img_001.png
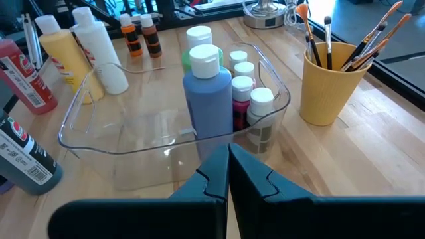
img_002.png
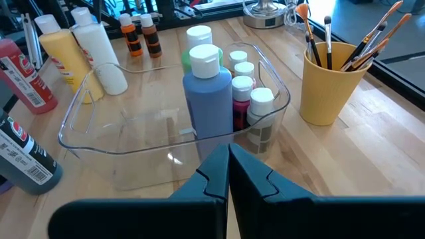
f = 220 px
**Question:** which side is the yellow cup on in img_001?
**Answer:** right

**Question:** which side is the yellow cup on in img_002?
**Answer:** right

